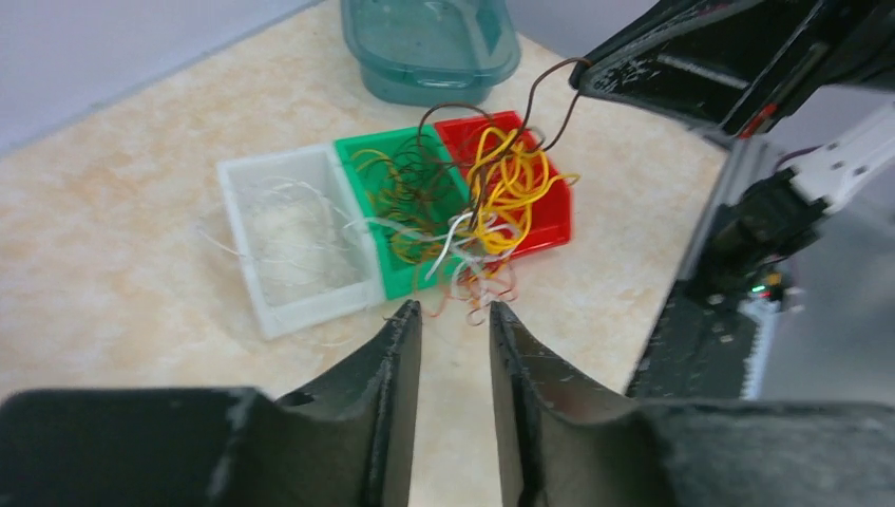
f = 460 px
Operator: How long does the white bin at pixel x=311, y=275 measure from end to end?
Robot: Approximately 183mm.
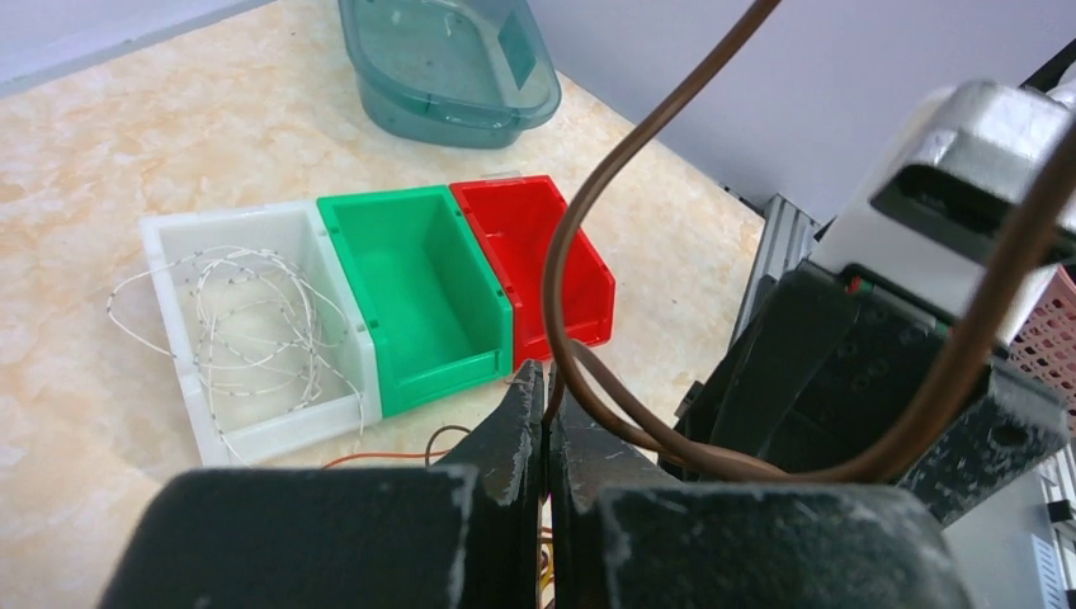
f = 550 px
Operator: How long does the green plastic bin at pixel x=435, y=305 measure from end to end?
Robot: Approximately 183mm.
